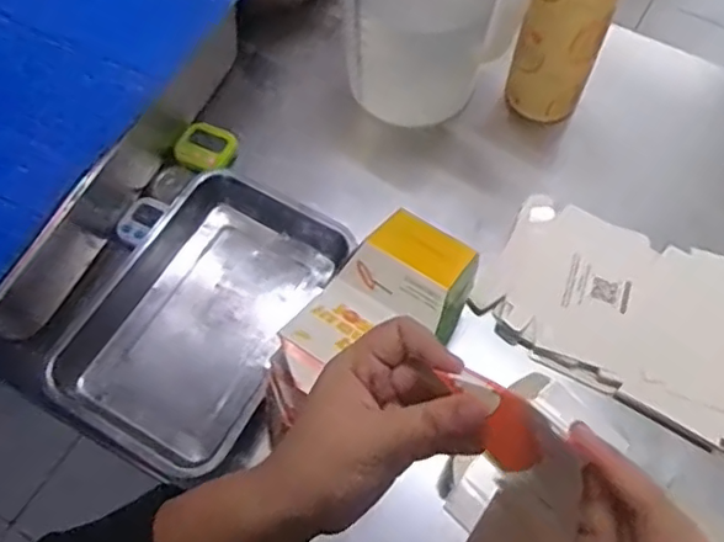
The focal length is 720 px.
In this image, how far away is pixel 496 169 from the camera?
0.864m

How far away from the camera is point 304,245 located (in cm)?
83.0

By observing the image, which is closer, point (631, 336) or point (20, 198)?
point (631, 336)

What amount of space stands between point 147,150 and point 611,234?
0.541m

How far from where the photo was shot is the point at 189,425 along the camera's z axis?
2.349ft

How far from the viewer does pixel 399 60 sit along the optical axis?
812 millimetres

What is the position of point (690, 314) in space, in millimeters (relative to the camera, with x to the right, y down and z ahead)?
(351, 47, 767)

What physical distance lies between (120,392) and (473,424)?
1.555ft

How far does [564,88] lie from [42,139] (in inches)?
29.95

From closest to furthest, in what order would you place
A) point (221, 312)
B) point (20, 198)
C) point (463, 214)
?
1. point (221, 312)
2. point (463, 214)
3. point (20, 198)

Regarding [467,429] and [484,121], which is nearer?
[467,429]

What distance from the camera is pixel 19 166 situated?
3.592 feet

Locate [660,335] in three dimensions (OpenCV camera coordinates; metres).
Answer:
(0.316, 0.068, 0.758)

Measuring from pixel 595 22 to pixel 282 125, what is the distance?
38.1 centimetres

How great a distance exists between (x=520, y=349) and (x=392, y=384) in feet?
1.278

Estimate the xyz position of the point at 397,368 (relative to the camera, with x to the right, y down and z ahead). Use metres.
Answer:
(0.020, 0.055, 0.402)

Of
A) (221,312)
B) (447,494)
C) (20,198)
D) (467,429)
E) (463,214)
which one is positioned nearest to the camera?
(467,429)

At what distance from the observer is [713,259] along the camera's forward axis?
79.2cm

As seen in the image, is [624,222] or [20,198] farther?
[20,198]

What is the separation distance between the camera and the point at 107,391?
28.47 inches

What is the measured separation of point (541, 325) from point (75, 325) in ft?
1.567

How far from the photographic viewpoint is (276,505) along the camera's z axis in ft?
1.215

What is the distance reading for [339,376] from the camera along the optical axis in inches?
15.74
